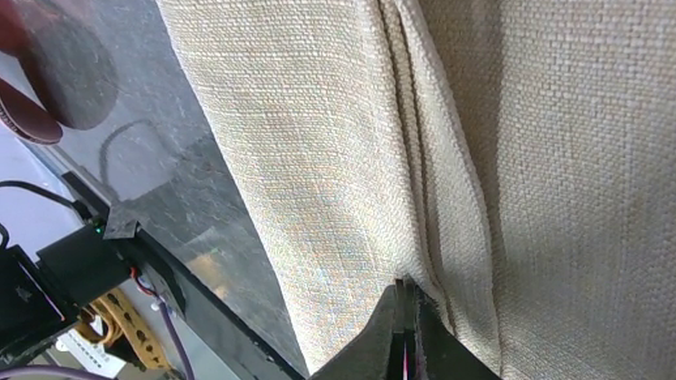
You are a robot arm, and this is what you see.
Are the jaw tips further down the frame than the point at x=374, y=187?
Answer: yes
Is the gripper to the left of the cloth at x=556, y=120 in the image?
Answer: yes
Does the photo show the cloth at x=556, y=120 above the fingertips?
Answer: yes
